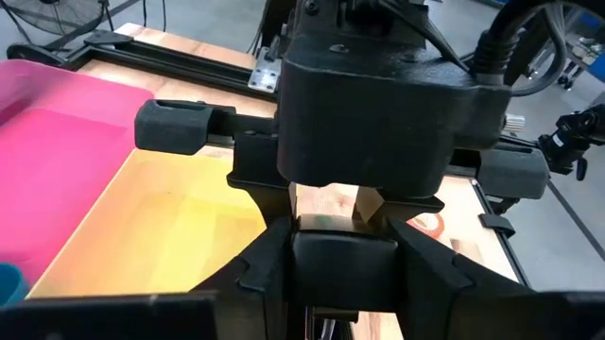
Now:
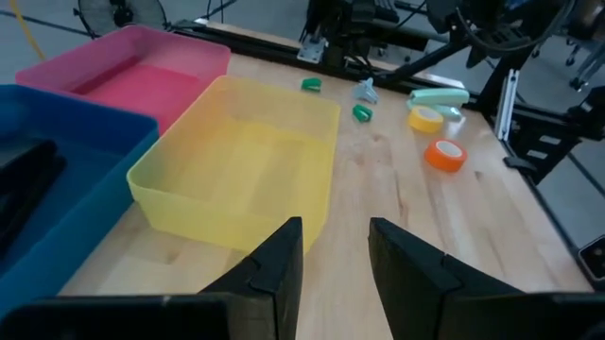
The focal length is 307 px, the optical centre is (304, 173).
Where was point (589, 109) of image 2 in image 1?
[560, 144]
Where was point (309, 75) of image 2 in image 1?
[265, 106]
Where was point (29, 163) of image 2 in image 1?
out of view
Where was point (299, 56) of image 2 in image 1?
[250, 83]
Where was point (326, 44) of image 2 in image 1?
[282, 69]
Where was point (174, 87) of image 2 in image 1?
[81, 144]
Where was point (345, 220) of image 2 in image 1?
out of view
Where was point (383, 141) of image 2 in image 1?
[349, 204]
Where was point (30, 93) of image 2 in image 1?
out of view
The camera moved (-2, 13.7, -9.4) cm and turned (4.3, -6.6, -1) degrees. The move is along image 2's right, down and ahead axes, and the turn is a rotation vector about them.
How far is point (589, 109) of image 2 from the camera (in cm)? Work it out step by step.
In image 1: (560, 144)
Lens distortion: small
Corrected for the turn = (560, 144) rotated by (-4.3, 6.6, 1) degrees = (626, 170)
Disparity in y = 170 - 109 = 61 px
Pixels from centre = 170 - 173 = -3 px
Depth = (focal length * move down - pixels from centre * move ahead) / disparity = (307 * 13.7 - (-3) * (-9.4)) / 61 = (4205.9 - 28.2) / 61 = 4177.7 / 61 = 68.5 cm
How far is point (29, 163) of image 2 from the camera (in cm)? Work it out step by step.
In image 1: out of view, so can't triangulate
Depth by eye: about 29.8 cm
